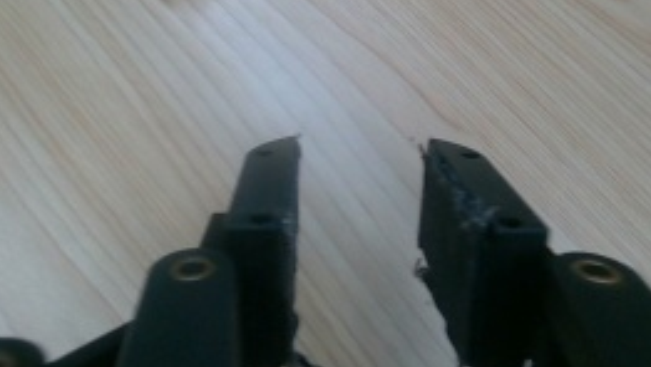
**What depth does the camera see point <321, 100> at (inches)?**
Point <321, 100> is at a depth of 7.0 in.

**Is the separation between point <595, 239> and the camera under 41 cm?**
Yes

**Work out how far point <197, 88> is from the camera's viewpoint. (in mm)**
Point <197, 88> is at a depth of 172 mm.

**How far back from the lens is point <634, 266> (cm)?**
The z-distance from the camera to point <634, 266> is 17.4 cm.

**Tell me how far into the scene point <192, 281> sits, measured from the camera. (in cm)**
The z-distance from the camera to point <192, 281> is 6.8 cm.

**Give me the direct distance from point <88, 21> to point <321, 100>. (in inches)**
The vector from point <88, 21> to point <321, 100> has a length of 3.2 in.

